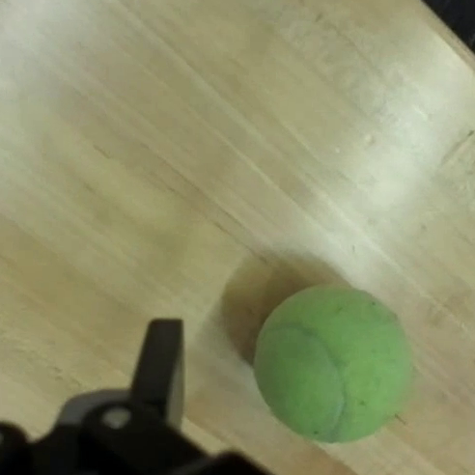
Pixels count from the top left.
Suppose the green tennis ball gets nudged to the right in the picture; would it end up more centred?
Answer:
No.
Which border of the image, left or right, is farther from the green tennis ball?
Answer:
Left.
